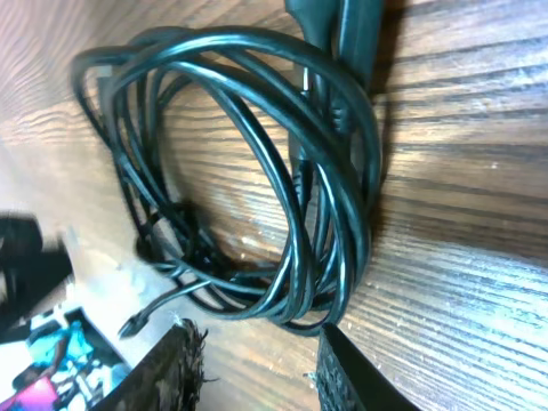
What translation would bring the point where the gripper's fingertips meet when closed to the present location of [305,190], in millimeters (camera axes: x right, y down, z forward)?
(13, -39, 24)

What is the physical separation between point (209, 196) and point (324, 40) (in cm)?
10.9

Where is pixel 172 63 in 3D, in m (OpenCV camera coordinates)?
(-0.030, -0.042, 0.109)

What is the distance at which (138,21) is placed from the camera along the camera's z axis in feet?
0.551

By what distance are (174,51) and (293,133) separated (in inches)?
1.72

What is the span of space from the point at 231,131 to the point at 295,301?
0.071 meters

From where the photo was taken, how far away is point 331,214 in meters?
0.104

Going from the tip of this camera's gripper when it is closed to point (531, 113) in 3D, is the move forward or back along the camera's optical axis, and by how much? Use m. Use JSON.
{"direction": "back", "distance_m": 0.020}

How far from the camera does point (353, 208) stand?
10.0cm

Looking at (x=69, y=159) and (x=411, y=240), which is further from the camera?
(x=69, y=159)

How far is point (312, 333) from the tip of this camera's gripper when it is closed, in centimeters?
5.9

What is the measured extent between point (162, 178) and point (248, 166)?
0.072 meters

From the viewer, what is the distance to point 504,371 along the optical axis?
10.3 cm

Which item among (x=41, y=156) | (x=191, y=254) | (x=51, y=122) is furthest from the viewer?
(x=41, y=156)

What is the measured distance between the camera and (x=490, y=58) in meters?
0.076

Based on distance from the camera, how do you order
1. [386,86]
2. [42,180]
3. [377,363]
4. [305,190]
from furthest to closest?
[42,180] → [377,363] → [305,190] → [386,86]

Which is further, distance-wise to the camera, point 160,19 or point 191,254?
point 191,254

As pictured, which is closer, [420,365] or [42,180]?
[420,365]

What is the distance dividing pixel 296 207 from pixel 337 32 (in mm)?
49

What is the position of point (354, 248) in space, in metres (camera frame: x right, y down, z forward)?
(0.023, 0.012, 0.108)

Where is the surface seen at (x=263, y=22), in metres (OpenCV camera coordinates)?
(-0.003, -0.058, 0.116)

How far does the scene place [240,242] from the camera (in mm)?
180

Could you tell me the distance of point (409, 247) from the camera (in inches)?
4.31

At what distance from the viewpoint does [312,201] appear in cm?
13.0

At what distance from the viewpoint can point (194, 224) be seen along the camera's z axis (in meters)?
0.199

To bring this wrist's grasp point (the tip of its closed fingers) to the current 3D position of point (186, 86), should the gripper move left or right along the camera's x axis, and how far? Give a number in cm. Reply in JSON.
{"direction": "left", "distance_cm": 3.5}
